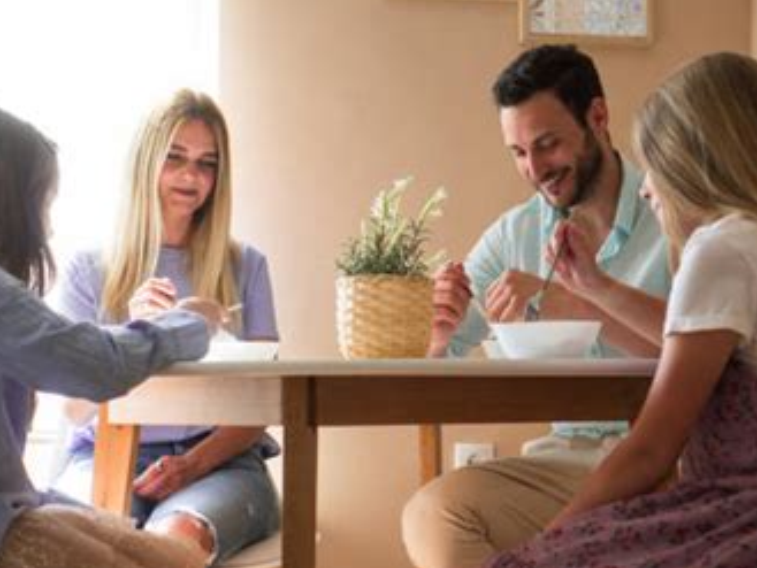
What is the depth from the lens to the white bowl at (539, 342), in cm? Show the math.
Edge pixels: (491, 333), (600, 333)
Physical size across the line of sight: about 14.5 cm
Size in the image = 600 - 491 = 109 px
Focal length: about 1310 px
Distance = focal length * physical size / size in the image = 1310 * 14.5 / 109 = 174.3 cm
